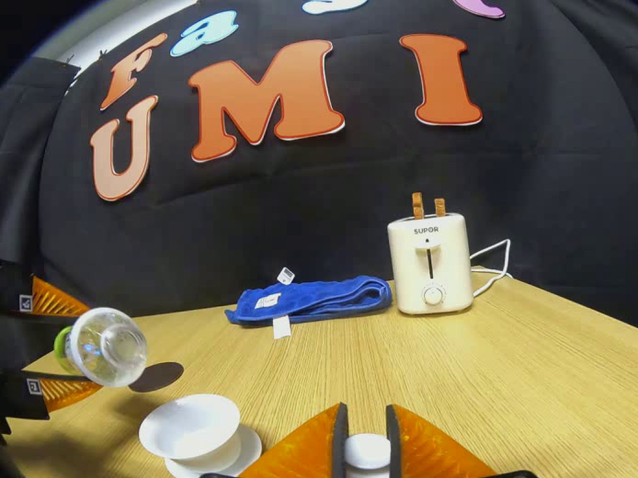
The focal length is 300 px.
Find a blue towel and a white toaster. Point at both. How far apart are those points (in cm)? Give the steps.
Blue towel: at (317, 301), depth ≈ 54.8 cm
White toaster: at (427, 241), depth ≈ 43.7 cm
Offset across the image ≈ 21.3 cm
Depth offset = 54.8 − 43.7 = 11.1 cm
Total distance = √(offset across the image² + depth offset²) = √(21.3² + 11.1²) = 24.0 cm
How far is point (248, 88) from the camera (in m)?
0.526
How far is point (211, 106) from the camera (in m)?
0.536
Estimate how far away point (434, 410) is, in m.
0.233
